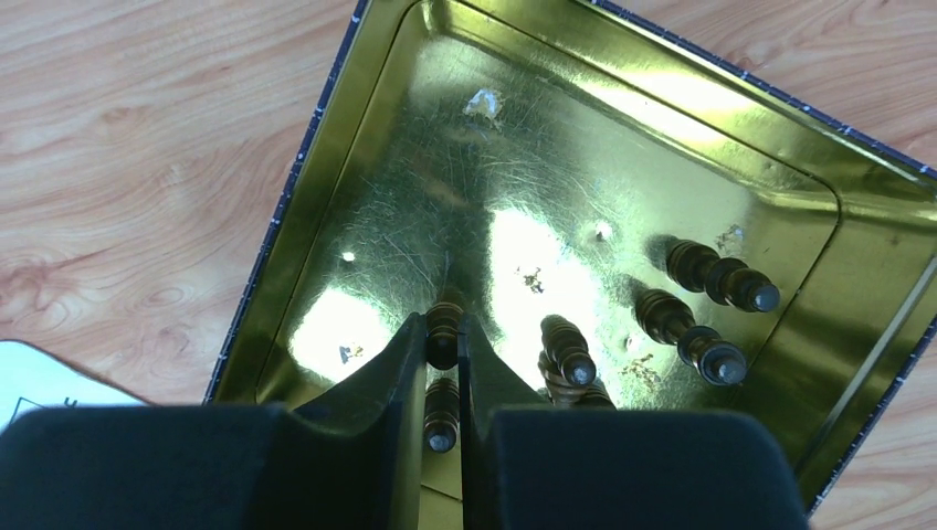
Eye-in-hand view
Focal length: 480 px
1. Is the breadth of the small dark brown round-headed pawn seen at (564, 341) smaller than 3 centimetres?
yes
2. How far is the gold tin from where the picture was taken?
16.5 centimetres
3. How far into the scene is the small dark brown round-headed pawn seen at (564, 341), counting from the camera?
16.7 centimetres
